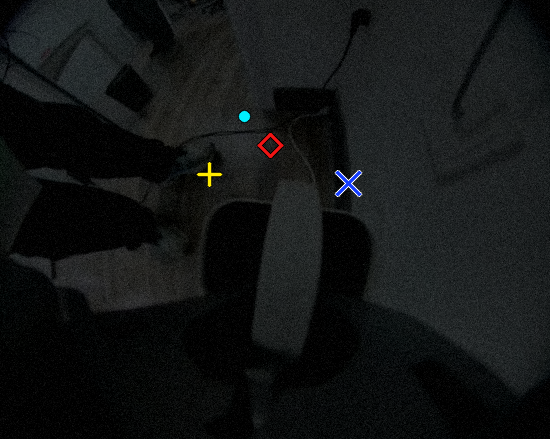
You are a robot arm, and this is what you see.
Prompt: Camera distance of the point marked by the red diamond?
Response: approximately 17.3 in

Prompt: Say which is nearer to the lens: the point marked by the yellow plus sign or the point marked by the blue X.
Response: the point marked by the blue X

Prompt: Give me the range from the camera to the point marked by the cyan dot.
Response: approximately 18.1 in

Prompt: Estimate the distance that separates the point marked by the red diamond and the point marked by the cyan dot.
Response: approximately 7.0 in

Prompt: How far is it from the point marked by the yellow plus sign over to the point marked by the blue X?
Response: approximately 17.1 in

